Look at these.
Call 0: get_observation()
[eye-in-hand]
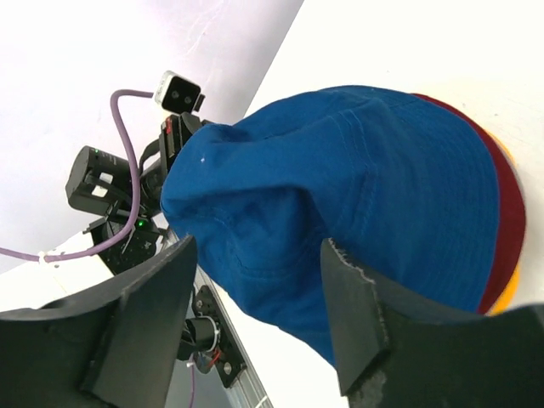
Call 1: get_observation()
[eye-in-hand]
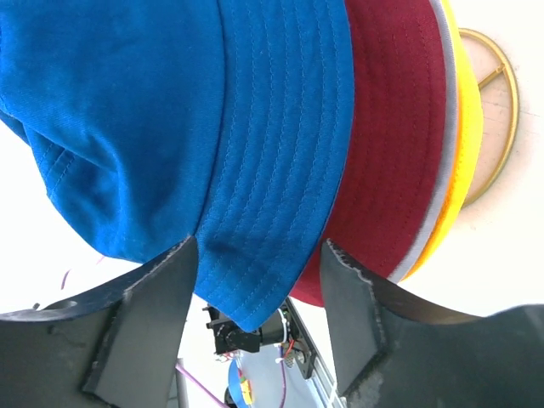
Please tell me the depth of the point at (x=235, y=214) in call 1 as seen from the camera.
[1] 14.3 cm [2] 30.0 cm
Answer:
[1]
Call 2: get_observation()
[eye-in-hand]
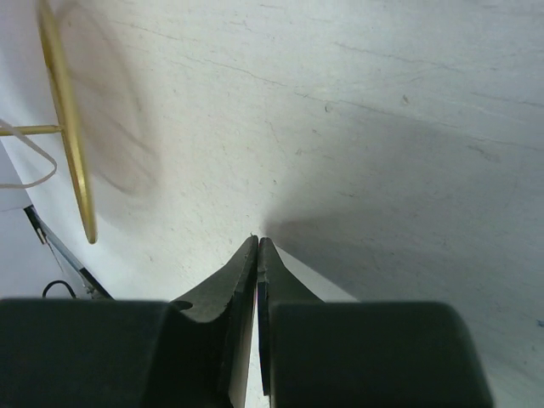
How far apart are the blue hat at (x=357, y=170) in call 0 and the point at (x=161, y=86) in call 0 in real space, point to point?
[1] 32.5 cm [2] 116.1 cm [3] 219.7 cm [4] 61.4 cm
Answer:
[1]
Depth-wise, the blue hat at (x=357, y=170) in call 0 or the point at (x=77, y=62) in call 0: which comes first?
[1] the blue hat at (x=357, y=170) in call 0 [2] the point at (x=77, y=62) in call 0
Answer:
[1]
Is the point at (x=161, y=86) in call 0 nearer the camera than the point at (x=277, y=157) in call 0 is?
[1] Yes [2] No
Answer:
[2]
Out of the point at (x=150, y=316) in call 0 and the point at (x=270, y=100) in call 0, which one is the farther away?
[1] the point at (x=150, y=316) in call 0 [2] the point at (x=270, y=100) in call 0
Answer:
[2]
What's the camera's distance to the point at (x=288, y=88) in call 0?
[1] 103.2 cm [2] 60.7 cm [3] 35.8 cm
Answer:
[2]
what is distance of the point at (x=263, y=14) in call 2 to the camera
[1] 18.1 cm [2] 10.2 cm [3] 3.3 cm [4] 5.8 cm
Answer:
[2]
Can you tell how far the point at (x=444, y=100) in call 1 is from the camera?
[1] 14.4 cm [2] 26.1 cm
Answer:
[1]
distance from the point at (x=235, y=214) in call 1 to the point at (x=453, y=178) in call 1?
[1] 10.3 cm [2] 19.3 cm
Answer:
[1]
